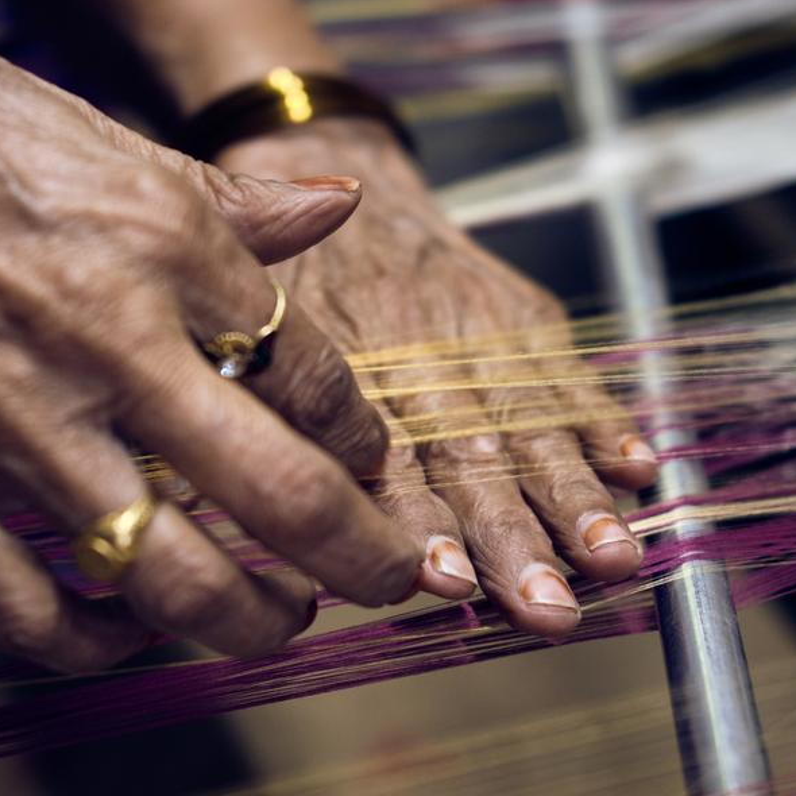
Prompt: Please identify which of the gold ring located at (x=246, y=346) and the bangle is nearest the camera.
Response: gold ring

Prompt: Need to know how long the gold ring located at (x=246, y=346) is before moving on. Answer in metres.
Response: 0.019

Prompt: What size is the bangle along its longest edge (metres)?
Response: 0.061

